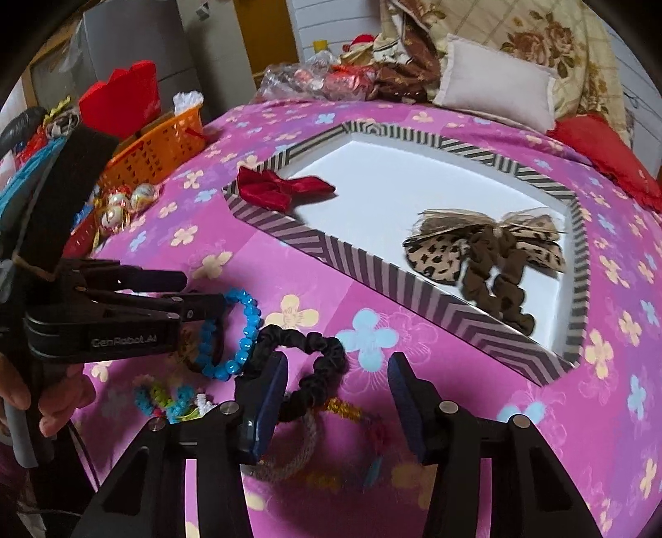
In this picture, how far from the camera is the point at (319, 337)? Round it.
15cm
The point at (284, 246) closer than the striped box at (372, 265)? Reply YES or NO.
NO
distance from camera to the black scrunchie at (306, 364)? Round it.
15cm
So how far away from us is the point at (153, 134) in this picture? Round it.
35cm
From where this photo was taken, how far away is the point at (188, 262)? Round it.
23cm
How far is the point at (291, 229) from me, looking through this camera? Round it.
19cm
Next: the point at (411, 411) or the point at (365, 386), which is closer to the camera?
the point at (411, 411)
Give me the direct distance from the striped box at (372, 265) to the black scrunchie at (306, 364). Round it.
7cm
